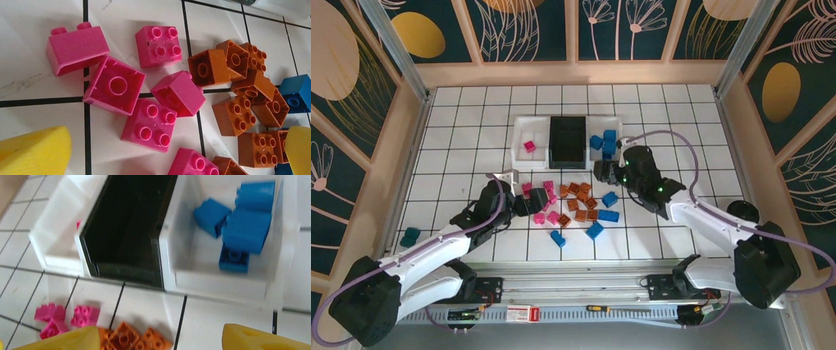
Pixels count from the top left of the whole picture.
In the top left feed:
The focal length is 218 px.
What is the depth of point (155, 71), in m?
0.193
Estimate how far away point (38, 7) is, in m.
0.154
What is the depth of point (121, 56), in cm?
17.9
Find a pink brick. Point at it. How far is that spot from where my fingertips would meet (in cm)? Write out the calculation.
Where the fingertips would meet: at (177, 136), depth ≈ 9.4 cm
Pink brick: at (151, 125), depth ≈ 15.7 cm
Ahead = object depth − fingertip depth = 15.7 − 9.4 = 6.3 cm
Right of the fingertips ≈ -1.8 cm
Down from the fingertips ≈ 1.5 cm
Total distance = √(ahead² + right² + down²) = √(6.3² + (-1.8)² + 1.5²) = 6.7 cm
